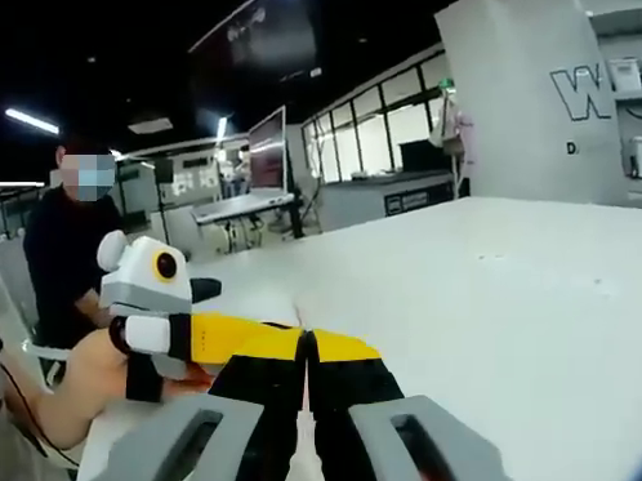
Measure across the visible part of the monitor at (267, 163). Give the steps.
Actual size ≈ 22.6 cm
Edges: (267, 118), (268, 189)
Size in the image = √((268 - 267)² + (189 - 118)²) = 71 px
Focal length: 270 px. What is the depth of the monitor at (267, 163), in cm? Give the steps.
Distance from the camera = focal length × actual size / size in the image = 270 × 22.6 / 71 = 85.9 cm
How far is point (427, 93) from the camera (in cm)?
393.9
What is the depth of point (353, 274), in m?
0.487
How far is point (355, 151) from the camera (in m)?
5.380
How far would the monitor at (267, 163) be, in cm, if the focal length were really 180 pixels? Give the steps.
Distance from the camera = focal length × actual size / size in the image = 180 × 22.6 / 71 = 57.3 cm
